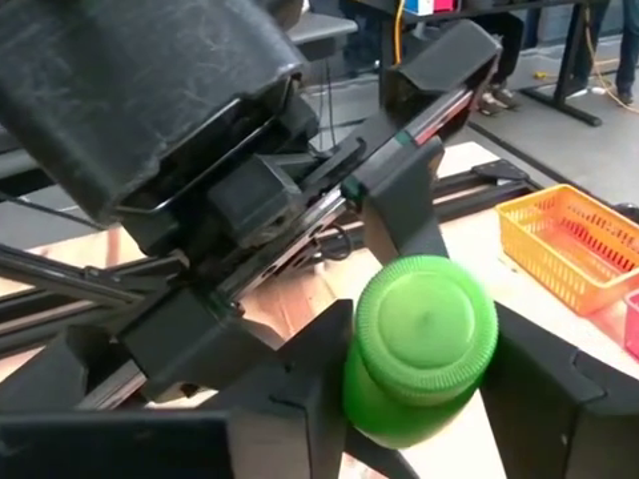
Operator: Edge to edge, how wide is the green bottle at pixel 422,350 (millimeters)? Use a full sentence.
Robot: The green bottle at pixel 422,350 is approximately 22 millimeters in width.
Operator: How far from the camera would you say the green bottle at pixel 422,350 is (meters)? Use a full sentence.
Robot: The green bottle at pixel 422,350 is at a depth of 0.070 meters.
